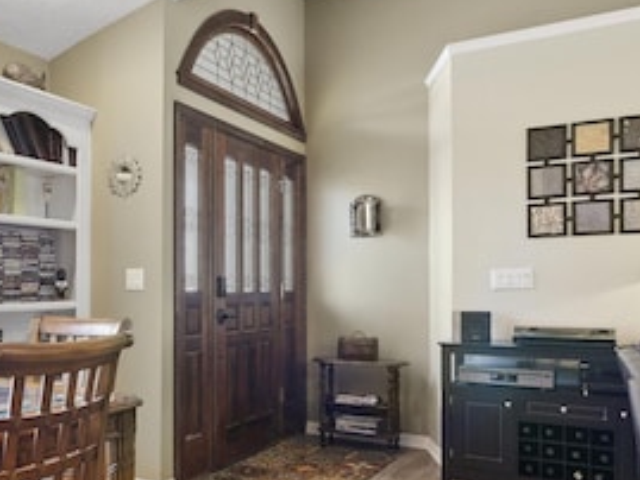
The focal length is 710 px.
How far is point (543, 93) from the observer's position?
14.4 feet

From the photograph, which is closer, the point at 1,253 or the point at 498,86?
the point at 1,253

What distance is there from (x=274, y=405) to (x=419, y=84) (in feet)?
8.01

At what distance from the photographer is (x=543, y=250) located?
14.3ft

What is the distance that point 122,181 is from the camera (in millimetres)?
3750

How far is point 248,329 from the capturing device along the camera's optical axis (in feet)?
15.0

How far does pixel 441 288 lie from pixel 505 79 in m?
1.30

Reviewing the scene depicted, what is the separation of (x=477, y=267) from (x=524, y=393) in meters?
0.82

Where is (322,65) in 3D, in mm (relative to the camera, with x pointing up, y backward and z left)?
(1308, -5551, 26)

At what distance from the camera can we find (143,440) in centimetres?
364

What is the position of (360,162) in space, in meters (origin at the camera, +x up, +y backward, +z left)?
(0.55, -5.39, -0.25)

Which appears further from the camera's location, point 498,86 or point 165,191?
point 498,86

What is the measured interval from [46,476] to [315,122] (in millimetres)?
4265

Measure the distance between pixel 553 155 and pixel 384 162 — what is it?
1.26 metres

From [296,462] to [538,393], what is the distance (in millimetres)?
1466

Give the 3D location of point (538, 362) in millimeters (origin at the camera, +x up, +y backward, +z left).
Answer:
(-634, -3937, -1062)

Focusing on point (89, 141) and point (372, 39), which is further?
point (372, 39)

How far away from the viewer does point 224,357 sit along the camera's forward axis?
4260 mm

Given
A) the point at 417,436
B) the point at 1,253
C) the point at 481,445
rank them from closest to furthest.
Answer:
the point at 1,253 → the point at 481,445 → the point at 417,436

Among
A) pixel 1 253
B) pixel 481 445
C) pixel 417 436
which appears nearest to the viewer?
pixel 1 253

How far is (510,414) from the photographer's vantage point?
392cm

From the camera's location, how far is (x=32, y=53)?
375 centimetres

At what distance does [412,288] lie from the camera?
5194mm
